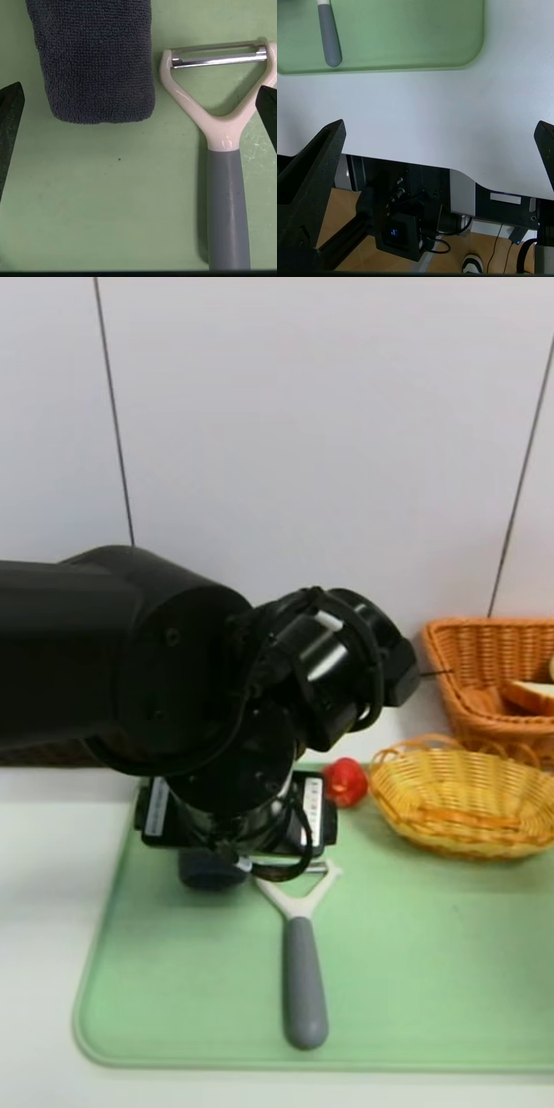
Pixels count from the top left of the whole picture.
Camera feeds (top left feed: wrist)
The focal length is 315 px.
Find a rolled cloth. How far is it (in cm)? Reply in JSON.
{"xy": [92, 25], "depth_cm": 13.8}
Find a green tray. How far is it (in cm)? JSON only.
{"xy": [77, 199], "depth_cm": 20.0}
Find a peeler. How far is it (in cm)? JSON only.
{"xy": [225, 121], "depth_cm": 17.4}
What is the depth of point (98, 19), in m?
0.137
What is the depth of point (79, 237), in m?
0.204
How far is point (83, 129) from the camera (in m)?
0.193
